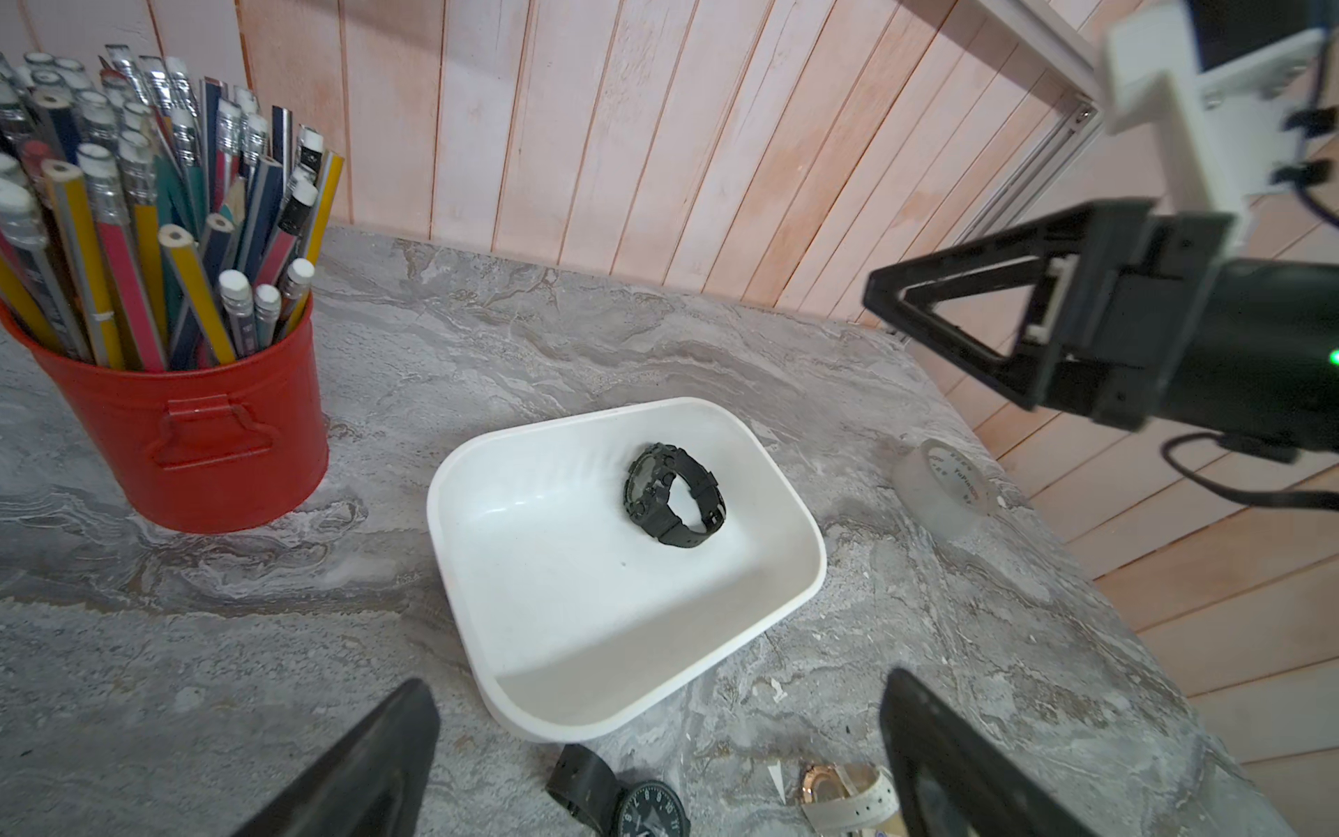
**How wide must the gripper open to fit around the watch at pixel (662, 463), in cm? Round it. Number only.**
8

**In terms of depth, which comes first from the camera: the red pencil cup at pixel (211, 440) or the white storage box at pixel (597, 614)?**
red pencil cup

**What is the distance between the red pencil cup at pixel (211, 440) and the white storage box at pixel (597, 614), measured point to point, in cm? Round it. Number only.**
21

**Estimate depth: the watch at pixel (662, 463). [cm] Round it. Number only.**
33

